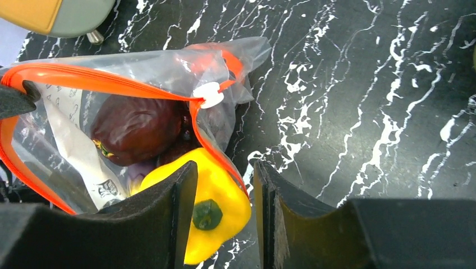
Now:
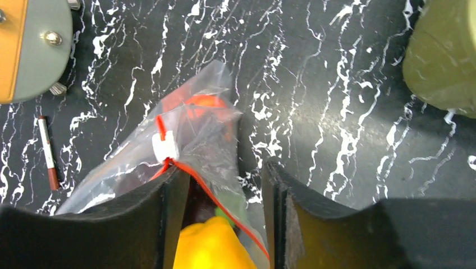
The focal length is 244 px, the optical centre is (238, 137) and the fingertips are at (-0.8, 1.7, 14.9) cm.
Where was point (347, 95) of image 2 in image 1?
[397, 77]
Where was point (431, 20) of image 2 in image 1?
out of view
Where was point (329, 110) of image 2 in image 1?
[373, 92]
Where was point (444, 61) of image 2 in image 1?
out of view
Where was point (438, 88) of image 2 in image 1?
out of view
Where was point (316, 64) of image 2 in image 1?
[366, 39]
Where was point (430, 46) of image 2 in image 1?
out of view
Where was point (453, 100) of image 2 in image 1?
out of view
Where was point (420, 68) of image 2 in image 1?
out of view
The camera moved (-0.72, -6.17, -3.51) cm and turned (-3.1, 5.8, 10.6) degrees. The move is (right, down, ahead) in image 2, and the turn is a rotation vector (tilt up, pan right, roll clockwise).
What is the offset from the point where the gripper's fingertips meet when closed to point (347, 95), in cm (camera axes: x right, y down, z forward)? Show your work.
Match in image 1: (397, 77)
Lens distortion: small
With the camera's turn undone = (397, 77) rotated by (3.1, -5.8, -10.6) degrees = (352, 42)
Parallax in y = 42 - 95 = -53 px
Pixels from centre = 42 - 137 = -95 px
Depth = (focal length * move down - pixels from centre * move ahead) / parallax = (244 * (-6.17) - (-95) * (-3.51)) / (-53) = (-1505.48 - 333.45) / (-53) = -1838.93 / (-53) = 34.7 cm
Right of the camera = (x - centre x) * depth / focal length = (347 - 238) * 34.7 / 244 = 15.5 cm
Down from the camera = (y - centre y) * depth / focal length = (95 - 137) * 34.7 / 244 = -6.0 cm
Offset = (right, down, depth) - fingertips = (15.5, -6.0, 34.7) - (-0.8, 1.7, 14.9) = (16.3, -7.7, 19.8) cm
Between the fingers? no
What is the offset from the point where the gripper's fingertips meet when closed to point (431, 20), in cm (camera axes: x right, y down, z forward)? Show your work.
Match in image 1: out of view, so can't triangulate
Estimated depth ~ 24.2 cm
Right of the camera ~ 19.4 cm
Down from the camera ~ -11.7 cm
Offset = (right, down, depth) - fingertips = (19.4, -11.7, 24.2) - (-0.8, 1.7, 14.9) = (20.2, -13.4, 9.3) cm
Between the fingers? no
